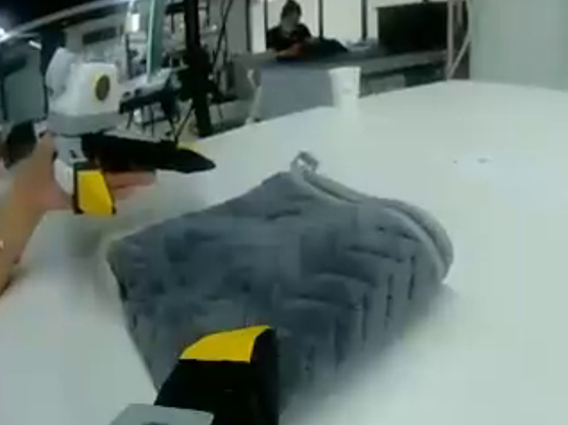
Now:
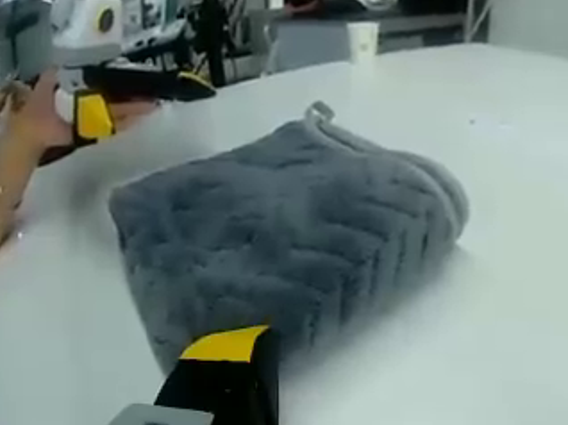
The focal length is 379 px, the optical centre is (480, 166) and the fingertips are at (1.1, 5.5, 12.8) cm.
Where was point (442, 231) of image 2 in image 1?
[427, 274]
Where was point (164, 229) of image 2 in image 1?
[163, 280]
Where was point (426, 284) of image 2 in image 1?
[416, 325]
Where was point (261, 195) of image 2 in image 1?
[254, 247]
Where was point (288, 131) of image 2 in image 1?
[276, 182]
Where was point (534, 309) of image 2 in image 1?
[522, 342]
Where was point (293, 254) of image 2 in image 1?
[287, 302]
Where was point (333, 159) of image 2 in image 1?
[320, 209]
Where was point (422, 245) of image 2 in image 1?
[409, 288]
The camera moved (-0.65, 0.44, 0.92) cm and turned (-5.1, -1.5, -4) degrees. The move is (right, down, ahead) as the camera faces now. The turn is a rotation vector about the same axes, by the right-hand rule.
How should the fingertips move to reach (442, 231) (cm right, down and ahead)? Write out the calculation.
Same point in image 1: (427, 274)
Lens distortion: small
Without the rotation = (427, 274) rotated by (5.1, 1.5, 4) degrees = (432, 235)
Shift in x = 432 - 442 = -10 px
Pixels from centre = 432 - 480 = -48 px
Depth = (focal length * move right - pixels from centre * move ahead) / shift = (379 * (-0.65) - (-48) * 0.92) / (-10) = (-246.35 - (-44.16)) / (-10) = -202.19 / (-10) = 20.2 cm
Right of the camera = (x - centre x) * depth / focal length = (442 - 480) * 20.2 / 379 = -2.0 cm
Down from the camera = (y - centre y) * depth / focal length = (231 - 166) * 20.2 / 379 = 3.5 cm
From the fingertips = (right, down, depth) - fingertips = (-2.0, 3.5, 20.2) - (1.1, 5.5, 12.8) = (-3.1, -2.0, 7.4) cm
Between the fingers? no
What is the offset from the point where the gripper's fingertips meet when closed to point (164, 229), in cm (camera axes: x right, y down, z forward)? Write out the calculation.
Same point in image 1: (163, 280)
Lens distortion: too large to triangulate
Depth ~ 14.8 cm
Right of the camera ~ -16.9 cm
Down from the camera ~ 3.4 cm
From the fingertips = (right, down, depth) - fingertips = (-16.9, 3.4, 14.8) - (1.1, 5.5, 12.8) = (-18.0, -2.1, 2.0) cm
Between the fingers? no
